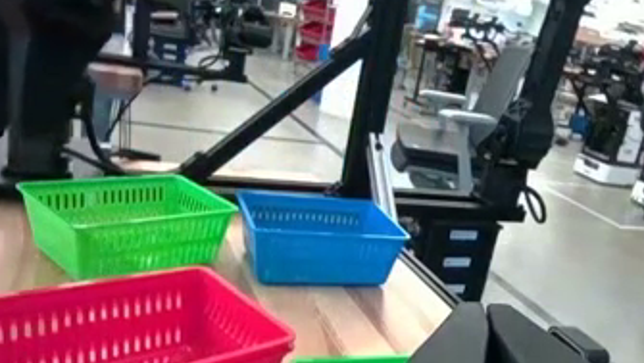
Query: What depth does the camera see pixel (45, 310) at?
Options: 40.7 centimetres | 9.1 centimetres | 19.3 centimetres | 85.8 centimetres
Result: 40.7 centimetres
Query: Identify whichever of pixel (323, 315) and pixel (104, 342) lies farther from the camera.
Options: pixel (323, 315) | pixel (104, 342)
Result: pixel (323, 315)
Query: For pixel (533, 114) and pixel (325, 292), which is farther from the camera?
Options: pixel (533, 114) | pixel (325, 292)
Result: pixel (533, 114)
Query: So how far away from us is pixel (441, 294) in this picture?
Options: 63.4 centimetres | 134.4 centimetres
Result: 63.4 centimetres
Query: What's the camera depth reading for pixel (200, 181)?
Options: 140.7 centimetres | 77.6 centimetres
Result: 77.6 centimetres
